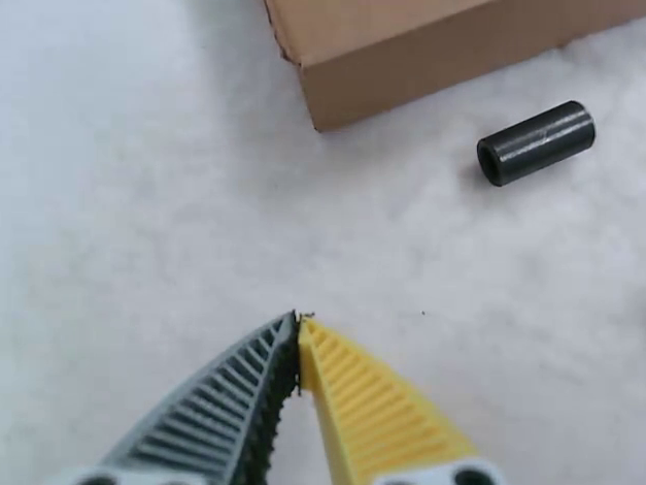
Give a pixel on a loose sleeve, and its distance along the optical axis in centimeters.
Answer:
[536, 141], 15.6 centimeters

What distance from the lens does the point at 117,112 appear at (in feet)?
0.682

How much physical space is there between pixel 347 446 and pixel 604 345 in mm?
102

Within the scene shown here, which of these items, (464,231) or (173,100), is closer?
(464,231)

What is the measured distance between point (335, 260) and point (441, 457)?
3.68 inches

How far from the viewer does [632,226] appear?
157 mm

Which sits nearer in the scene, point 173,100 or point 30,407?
point 30,407

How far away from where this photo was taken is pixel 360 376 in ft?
0.350

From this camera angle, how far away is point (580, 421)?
141 mm

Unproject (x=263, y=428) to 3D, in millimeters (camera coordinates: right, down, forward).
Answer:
(-12, 37, 93)

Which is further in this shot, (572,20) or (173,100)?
(173,100)

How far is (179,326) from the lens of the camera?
6.73 inches

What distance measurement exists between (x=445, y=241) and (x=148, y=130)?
0.437 feet

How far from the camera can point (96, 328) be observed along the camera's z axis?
0.176 meters

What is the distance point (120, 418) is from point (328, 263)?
0.091 meters

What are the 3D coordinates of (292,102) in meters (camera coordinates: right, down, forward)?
(-0.013, -0.058, 0.195)

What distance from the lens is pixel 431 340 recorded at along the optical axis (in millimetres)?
155

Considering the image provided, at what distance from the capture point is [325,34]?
153 mm
